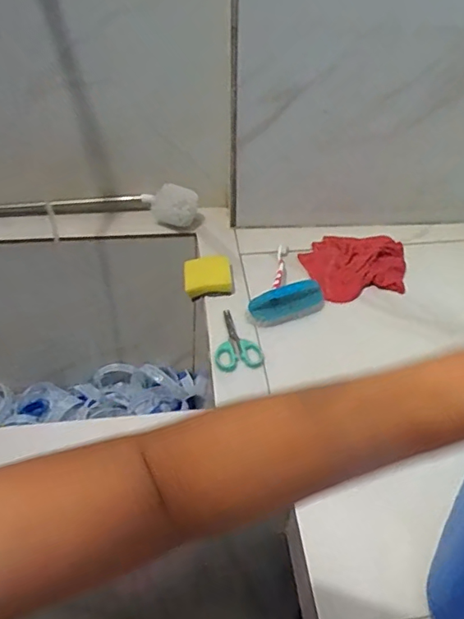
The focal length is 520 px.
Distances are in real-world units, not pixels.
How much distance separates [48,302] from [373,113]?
70.3 centimetres

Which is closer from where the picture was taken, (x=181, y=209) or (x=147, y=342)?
(x=181, y=209)

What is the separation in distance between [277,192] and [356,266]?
0.639 ft

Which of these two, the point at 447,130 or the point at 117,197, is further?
the point at 117,197

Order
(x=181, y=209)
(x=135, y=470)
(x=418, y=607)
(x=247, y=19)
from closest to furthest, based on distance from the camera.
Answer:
1. (x=135, y=470)
2. (x=418, y=607)
3. (x=247, y=19)
4. (x=181, y=209)

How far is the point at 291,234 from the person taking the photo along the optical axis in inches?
37.51

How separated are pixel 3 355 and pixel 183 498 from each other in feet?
3.100

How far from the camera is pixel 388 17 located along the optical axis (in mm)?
742

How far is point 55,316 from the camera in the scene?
107.0 cm

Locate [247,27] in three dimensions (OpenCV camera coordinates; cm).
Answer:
(2.2, -38.8, 71.5)

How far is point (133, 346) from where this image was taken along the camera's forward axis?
45.00 inches

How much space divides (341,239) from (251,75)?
32.3cm

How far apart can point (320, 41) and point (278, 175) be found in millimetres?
227

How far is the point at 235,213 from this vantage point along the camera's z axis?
3.109 feet

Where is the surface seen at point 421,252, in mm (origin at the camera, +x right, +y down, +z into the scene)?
(350, -105, 939)

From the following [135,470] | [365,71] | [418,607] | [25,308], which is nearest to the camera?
[135,470]

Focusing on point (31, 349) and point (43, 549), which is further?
point (31, 349)

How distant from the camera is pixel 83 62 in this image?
32.68 inches

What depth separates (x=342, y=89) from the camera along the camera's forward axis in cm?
80.5

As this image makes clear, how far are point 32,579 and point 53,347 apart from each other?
0.906m

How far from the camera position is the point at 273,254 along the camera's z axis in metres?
0.896

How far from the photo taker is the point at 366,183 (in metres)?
0.922

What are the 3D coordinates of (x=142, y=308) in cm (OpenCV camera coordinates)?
(-18.6, -0.2, 108.4)
